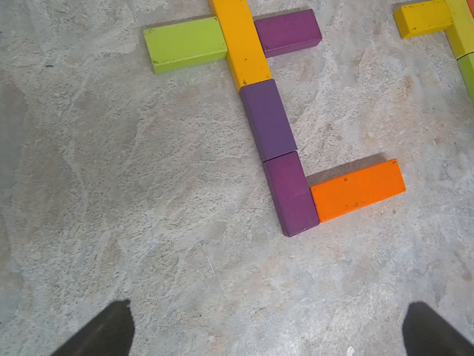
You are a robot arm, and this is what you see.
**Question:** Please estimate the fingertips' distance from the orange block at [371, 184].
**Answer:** 182 mm.

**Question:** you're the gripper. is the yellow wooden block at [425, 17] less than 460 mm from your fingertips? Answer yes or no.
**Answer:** Yes.

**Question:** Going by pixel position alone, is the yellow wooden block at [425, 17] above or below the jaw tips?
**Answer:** Above.

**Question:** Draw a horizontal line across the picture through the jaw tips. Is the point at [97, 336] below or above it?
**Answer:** Below.

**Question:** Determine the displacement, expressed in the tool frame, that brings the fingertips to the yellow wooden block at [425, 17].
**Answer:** Right by 157 mm, up by 54 mm and forward by 265 mm.

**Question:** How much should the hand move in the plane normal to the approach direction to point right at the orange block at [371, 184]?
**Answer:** Right by 85 mm and down by 59 mm.

